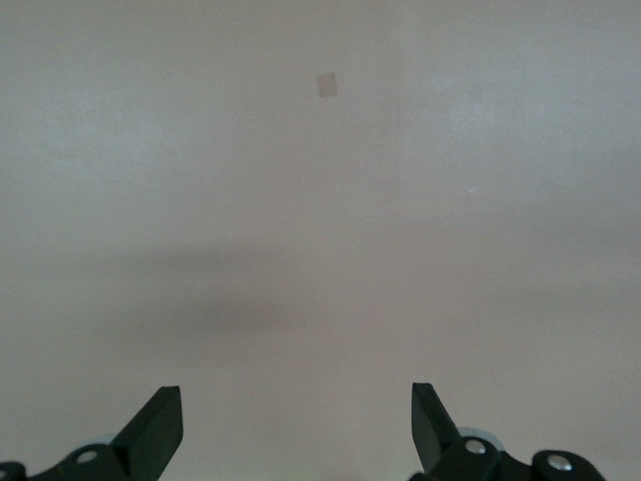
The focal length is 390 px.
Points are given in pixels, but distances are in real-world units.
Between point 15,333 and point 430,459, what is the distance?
716 mm

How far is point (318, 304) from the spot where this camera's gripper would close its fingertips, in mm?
416

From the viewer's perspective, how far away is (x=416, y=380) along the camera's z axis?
594 mm

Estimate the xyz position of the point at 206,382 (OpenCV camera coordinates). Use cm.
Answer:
(-18.5, 21.7, 61.2)

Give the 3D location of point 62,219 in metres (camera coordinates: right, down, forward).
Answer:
(-0.390, -0.037, 0.575)

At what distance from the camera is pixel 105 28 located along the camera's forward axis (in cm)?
52.3

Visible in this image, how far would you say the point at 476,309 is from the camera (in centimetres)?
56.9

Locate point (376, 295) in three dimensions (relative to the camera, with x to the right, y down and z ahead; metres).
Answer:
(0.077, 0.074, 0.573)

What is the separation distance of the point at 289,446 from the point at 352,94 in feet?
1.80

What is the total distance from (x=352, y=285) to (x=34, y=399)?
1.818 feet

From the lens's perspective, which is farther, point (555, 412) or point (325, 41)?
point (555, 412)

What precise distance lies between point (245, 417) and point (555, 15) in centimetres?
72.1

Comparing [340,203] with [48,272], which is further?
[48,272]

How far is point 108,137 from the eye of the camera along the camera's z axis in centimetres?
55.0

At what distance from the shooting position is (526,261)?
553mm

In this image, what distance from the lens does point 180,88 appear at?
534 mm

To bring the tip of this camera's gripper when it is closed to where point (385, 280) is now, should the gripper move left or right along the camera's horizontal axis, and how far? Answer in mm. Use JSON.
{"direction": "right", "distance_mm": 100}

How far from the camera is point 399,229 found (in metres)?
0.55

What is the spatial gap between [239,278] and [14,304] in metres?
0.36

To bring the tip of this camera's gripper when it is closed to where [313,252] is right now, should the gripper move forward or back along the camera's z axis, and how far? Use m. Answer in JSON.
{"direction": "forward", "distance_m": 0.402}

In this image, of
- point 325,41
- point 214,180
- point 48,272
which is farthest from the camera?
point 48,272

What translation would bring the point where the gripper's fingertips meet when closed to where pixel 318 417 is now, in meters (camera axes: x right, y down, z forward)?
(0.003, 0.211, 0.449)

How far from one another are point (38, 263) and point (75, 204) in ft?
0.37

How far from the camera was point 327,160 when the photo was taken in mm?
541

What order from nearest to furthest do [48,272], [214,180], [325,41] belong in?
[325,41] → [214,180] → [48,272]

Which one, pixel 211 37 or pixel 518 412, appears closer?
pixel 211 37

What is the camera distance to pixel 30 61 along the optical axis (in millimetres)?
535
